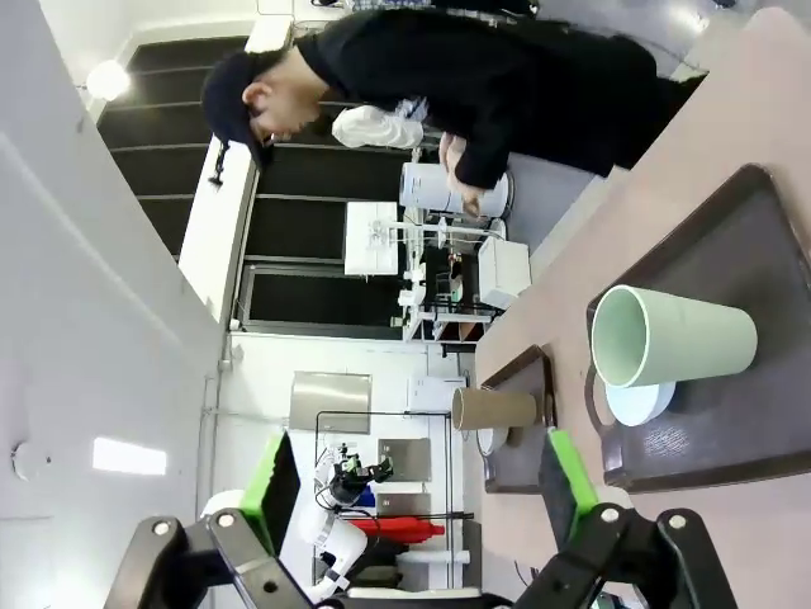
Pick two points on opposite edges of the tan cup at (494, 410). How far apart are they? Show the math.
Actual span ≈ 6.9 cm
Edges: (494, 391), (494, 426)
Apparent span = 426 − 391 = 35 px
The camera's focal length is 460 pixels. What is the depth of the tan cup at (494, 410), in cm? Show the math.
Depth = focal length × actual span ÷ apparent span = 460 × 6.9 ÷ 35 = 90.7 cm
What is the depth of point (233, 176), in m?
4.047
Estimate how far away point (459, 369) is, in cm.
466.7
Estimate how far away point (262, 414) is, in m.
4.037
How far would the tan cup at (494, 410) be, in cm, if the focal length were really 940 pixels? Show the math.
Depth = focal length × actual span ÷ apparent span = 940 × 6.9 ÷ 35 = 185.3 cm
